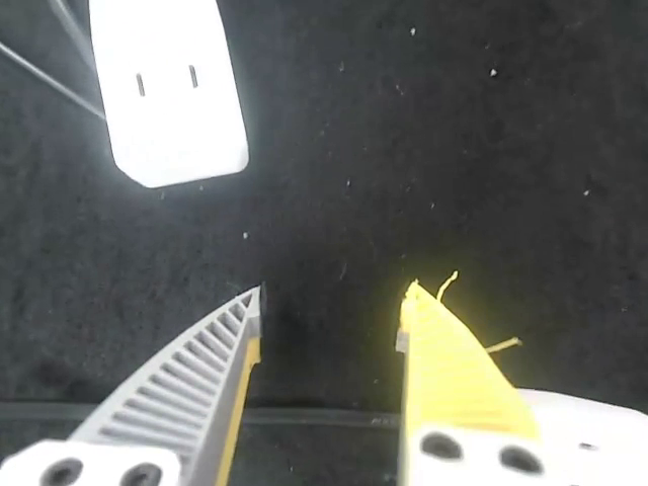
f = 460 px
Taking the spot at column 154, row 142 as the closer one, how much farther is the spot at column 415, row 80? 30 millimetres
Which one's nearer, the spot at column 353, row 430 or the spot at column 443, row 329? the spot at column 443, row 329
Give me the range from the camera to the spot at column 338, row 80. 133 millimetres
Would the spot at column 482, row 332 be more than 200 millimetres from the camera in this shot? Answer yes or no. no
